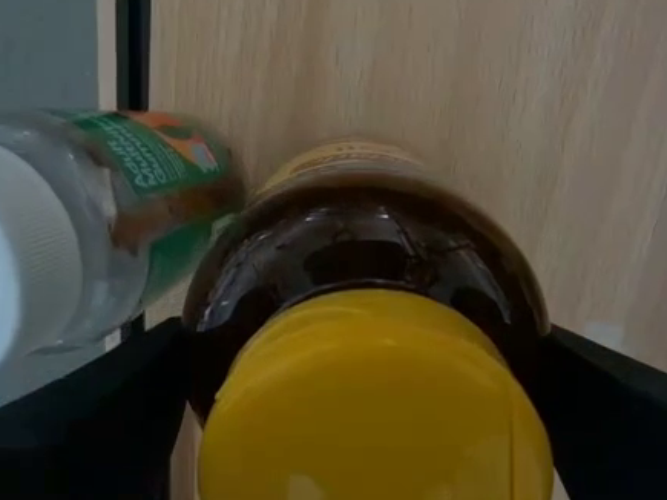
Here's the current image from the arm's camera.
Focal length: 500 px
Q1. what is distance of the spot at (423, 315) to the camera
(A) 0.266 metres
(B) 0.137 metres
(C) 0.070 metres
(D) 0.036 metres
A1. C

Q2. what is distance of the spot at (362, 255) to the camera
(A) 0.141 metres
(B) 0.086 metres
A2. B

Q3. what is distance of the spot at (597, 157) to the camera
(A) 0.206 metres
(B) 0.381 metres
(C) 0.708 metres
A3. A

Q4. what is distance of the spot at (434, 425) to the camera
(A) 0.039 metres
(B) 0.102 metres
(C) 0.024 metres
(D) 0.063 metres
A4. D

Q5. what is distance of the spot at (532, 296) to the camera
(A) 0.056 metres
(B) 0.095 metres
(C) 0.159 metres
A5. B

